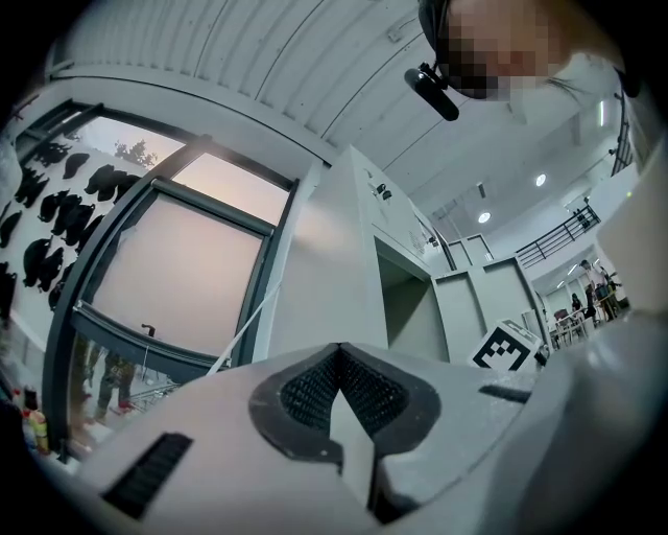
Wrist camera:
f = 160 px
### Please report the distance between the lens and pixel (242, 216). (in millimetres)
~883 mm.

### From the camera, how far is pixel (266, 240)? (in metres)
~0.96 m.

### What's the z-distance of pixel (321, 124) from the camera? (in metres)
~1.19 m.

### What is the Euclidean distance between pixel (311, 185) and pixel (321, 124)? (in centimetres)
~74 cm.

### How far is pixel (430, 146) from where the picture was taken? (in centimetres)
~128 cm.

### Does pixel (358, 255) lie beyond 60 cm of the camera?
Nope.

